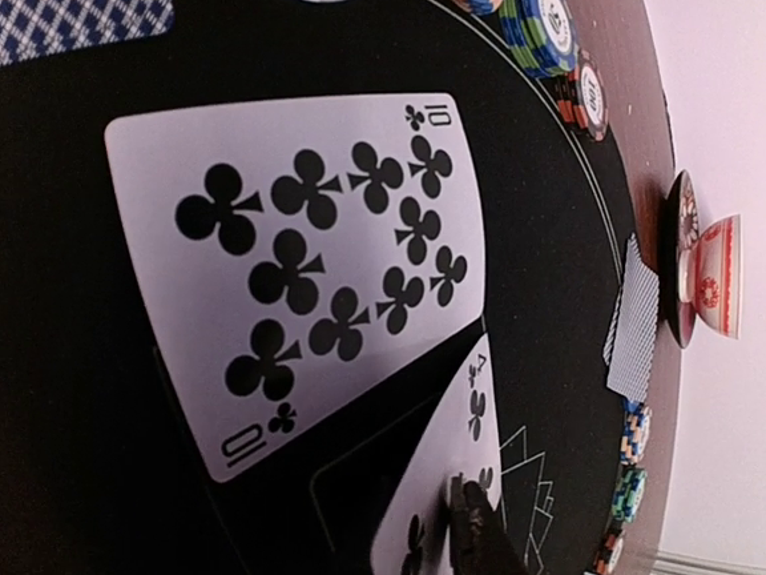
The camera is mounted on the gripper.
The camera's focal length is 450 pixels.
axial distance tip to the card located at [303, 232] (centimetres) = 1.2
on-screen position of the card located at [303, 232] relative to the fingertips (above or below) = above
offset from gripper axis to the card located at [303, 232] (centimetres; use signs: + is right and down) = (-2.2, -6.0)
